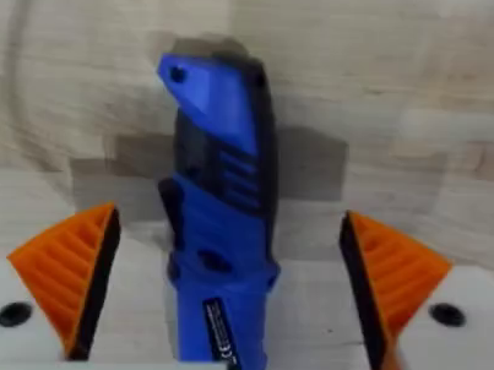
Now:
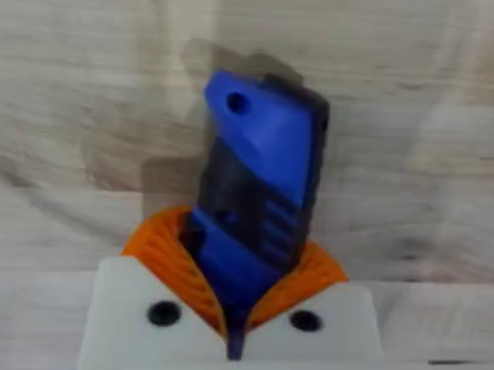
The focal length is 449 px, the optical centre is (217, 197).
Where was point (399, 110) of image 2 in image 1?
[364, 112]
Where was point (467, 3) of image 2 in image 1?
[415, 26]
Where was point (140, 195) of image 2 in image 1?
[147, 180]
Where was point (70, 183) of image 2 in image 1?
[91, 168]
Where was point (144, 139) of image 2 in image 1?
[155, 131]
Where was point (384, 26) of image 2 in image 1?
[350, 43]
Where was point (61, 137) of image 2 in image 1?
[87, 129]
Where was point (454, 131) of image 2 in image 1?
[410, 130]
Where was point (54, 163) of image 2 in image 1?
[79, 151]
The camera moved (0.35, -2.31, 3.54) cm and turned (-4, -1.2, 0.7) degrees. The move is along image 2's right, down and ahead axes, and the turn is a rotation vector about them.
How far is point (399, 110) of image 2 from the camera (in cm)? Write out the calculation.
In image 1: (364, 112)
Lens distortion: small
Corrected for the turn = (364, 112) rotated by (4, 1.2, -0.7) degrees = (376, 76)
Shift in y = 76 - 110 = -34 px
Pixels from centre = 76 - 197 = -121 px
Depth = (focal length × move down - pixels from centre × move ahead) / shift = (449 × (-2.31) - (-121) × 3.54) / (-34) = (-1037.19 - (-428.34)) / (-34) = -608.85 / (-34) = 17.9 cm
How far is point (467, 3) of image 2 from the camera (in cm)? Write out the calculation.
In image 1: (415, 26)
Lens distortion: small
Corrected for the turn = (415, 26) rotated by (4, 1.2, -0.7) degrees = (430, -15)
Shift in x = 430 - 467 = -37 px
Pixels from centre = 430 - 217 = 213 px
Depth = (focal length × move right - pixels from centre × move ahead) / shift = (449 × 0.35 - 213 × 3.54) / (-37) = (157.15 - 754.02) / (-37) = -596.87 / (-37) = 16.1 cm
